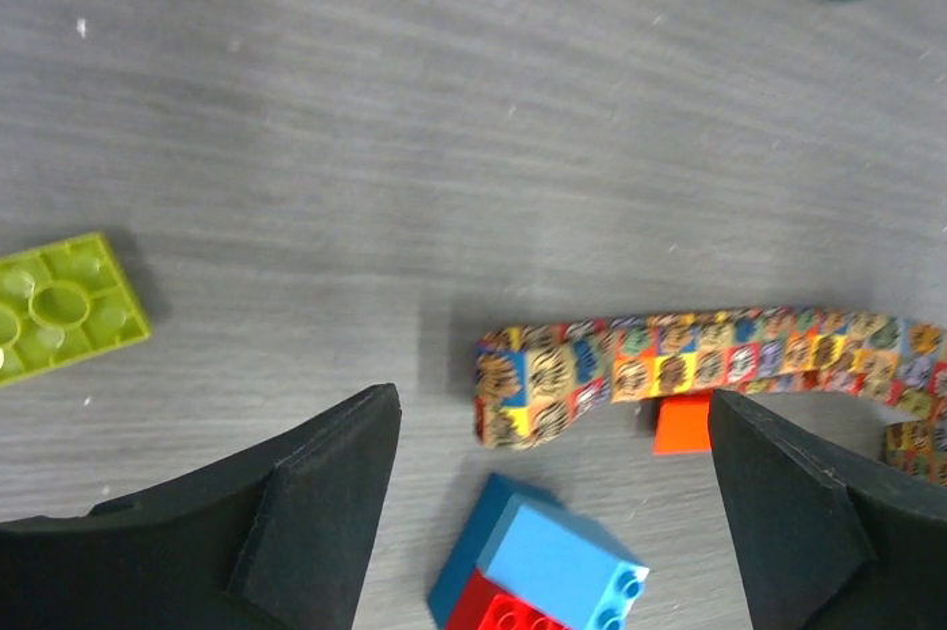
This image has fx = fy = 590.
<question>The lime plate at (54,310) closer than 7 centimetres to the fingertips? Yes or no?</question>
<answer>no</answer>
